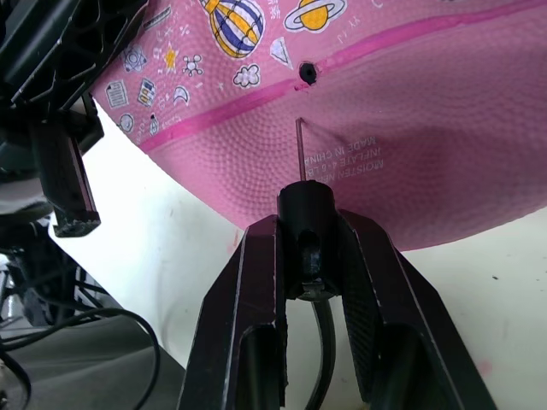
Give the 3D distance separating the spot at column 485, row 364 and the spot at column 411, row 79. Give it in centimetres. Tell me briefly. 12.9 cm or so.
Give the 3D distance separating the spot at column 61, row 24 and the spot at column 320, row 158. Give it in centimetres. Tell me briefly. 8.6 cm or so.
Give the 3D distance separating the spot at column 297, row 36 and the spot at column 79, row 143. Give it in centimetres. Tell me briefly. 10.1 cm or so.
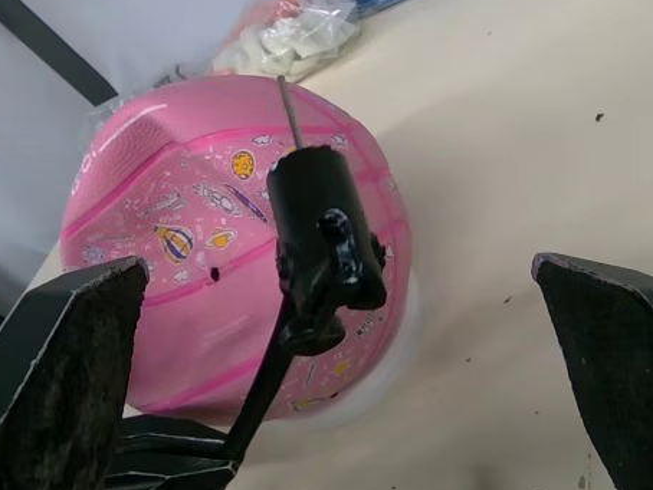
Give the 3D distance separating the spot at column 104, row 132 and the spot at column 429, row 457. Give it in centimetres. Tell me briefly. 21.3 cm or so.
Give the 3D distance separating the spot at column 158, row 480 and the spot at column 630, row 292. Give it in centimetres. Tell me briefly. 14.6 cm or so.
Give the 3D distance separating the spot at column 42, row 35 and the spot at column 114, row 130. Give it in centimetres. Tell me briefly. 87.7 cm or so.
